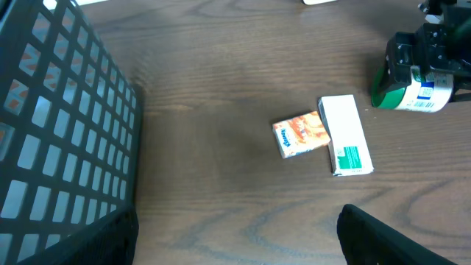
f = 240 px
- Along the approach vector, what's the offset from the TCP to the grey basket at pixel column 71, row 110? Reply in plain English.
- Along the tool axis, the grey basket at pixel column 71, row 110 sits beyond the tool tip by 152 mm.
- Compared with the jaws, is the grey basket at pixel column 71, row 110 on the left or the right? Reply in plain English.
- To grasp the grey basket at pixel column 71, row 110, the jaws have to slide left.
